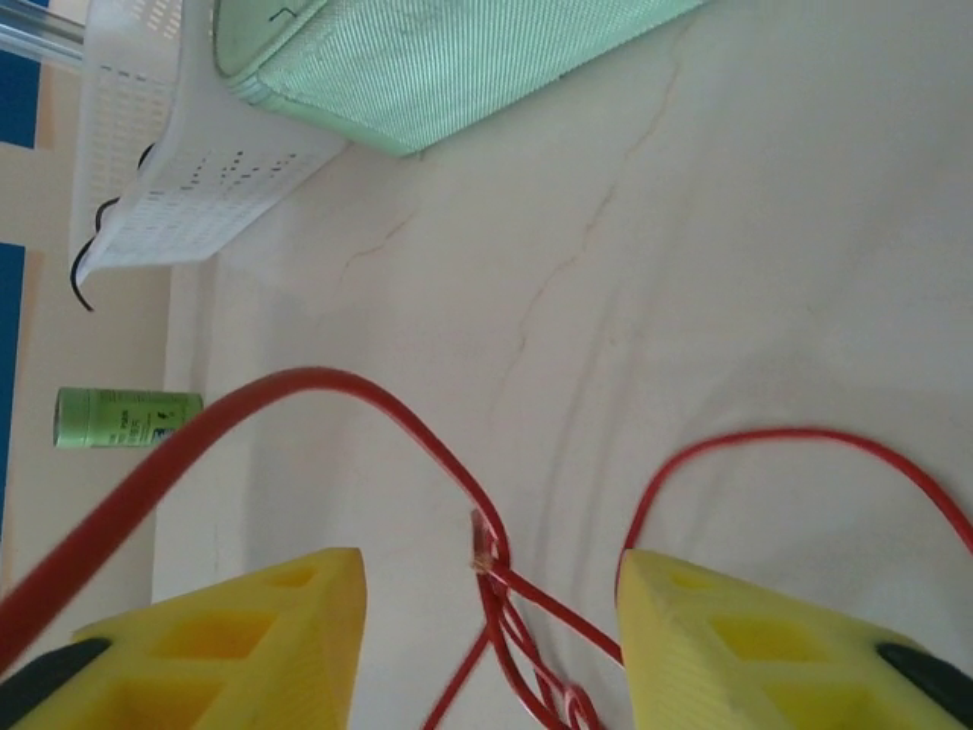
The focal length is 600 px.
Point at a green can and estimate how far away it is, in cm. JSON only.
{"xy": [93, 417], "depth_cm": 48.0}
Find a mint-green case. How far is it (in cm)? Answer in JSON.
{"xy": [393, 75], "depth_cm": 22.7}
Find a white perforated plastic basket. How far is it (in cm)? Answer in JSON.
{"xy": [228, 158], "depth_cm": 32.0}
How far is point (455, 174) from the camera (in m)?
0.28
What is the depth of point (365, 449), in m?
0.32
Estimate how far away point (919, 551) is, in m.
0.14
